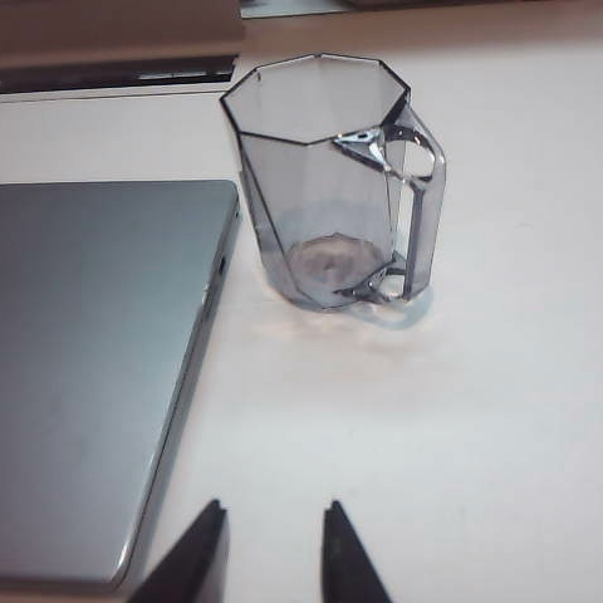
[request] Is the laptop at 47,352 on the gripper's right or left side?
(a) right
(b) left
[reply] b
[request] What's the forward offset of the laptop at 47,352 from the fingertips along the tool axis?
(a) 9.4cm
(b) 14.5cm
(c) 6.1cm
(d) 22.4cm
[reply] b
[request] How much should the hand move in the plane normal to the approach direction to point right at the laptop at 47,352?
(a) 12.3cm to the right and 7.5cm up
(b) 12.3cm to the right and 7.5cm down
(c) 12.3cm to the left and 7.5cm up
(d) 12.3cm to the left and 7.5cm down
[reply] d
